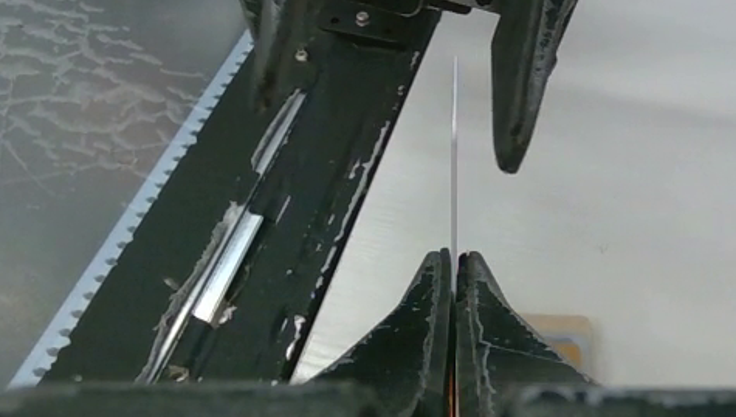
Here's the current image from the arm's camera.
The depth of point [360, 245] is 38.8 centimeters.
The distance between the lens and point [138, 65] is 48.2 centimeters.
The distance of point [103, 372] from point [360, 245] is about 14.3 centimeters.
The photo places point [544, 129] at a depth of 42.7 centimeters.
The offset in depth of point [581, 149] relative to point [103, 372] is 6.2 centimeters.
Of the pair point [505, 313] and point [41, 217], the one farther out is point [41, 217].
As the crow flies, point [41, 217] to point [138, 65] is 12.8 centimeters.
